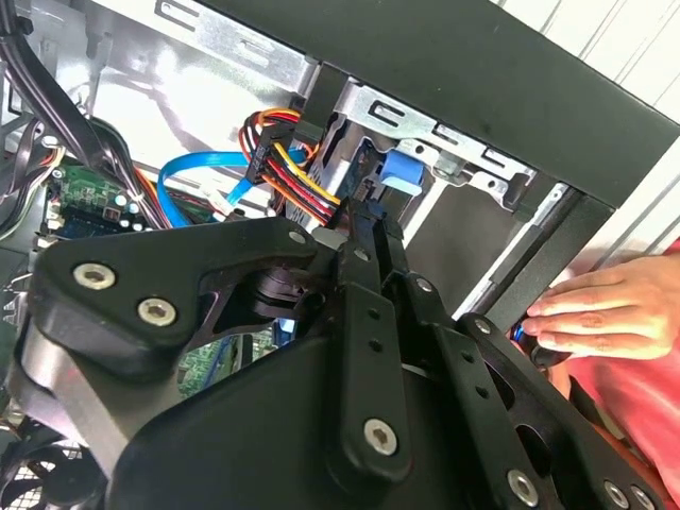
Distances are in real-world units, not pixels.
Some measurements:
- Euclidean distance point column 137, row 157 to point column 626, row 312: 0.423 meters.
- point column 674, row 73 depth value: 0.321 meters.
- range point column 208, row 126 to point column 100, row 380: 0.267 meters.
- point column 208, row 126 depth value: 0.301 meters.
